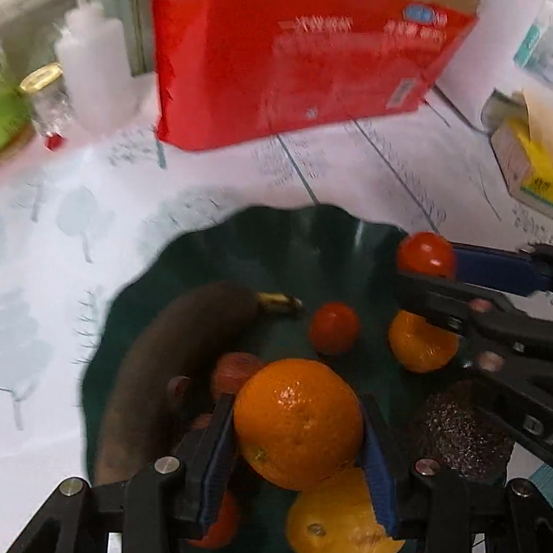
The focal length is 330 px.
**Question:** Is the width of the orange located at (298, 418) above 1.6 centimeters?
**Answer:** Yes.

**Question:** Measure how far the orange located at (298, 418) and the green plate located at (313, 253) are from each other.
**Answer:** 12.7 centimeters.

